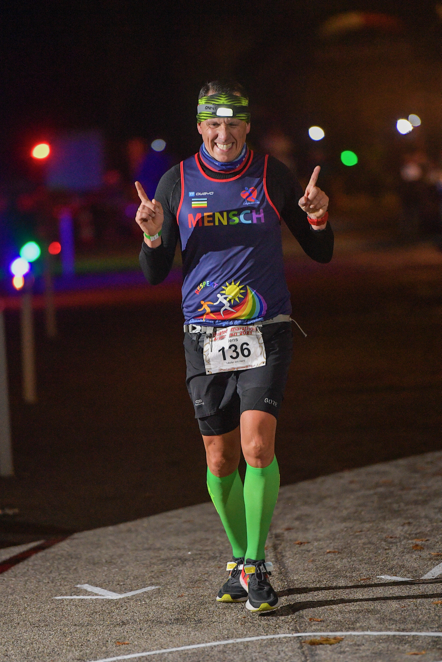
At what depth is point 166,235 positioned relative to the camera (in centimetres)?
912

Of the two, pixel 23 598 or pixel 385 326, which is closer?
pixel 23 598

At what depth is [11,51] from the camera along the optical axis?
6353 cm

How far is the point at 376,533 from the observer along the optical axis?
1118cm

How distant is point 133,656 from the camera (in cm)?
771

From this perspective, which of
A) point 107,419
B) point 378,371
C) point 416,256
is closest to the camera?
point 107,419

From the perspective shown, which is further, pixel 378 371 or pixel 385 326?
pixel 385 326

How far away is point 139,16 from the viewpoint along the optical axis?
73.4 metres

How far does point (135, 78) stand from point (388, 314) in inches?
1842

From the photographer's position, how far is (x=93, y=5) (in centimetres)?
7050

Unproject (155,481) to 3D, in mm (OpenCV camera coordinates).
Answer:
(-511, 1164, 14500)

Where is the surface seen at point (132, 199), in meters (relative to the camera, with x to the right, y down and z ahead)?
(-3.72, -5.52, 78.44)

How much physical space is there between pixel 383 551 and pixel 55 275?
141 ft

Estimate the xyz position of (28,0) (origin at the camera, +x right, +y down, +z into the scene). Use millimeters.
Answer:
(-6635, -11391, 64437)

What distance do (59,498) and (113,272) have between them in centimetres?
3921

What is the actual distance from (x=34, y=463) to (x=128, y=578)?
595cm

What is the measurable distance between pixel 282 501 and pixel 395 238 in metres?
54.0

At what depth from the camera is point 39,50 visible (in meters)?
65.7

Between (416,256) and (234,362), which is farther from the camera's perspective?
(416,256)

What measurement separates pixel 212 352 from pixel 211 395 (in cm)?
22

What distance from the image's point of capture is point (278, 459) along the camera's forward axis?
608 inches

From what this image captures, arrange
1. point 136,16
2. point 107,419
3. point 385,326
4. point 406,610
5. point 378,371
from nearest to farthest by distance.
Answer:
point 406,610 < point 107,419 < point 378,371 < point 385,326 < point 136,16

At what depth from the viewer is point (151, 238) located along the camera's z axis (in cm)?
884
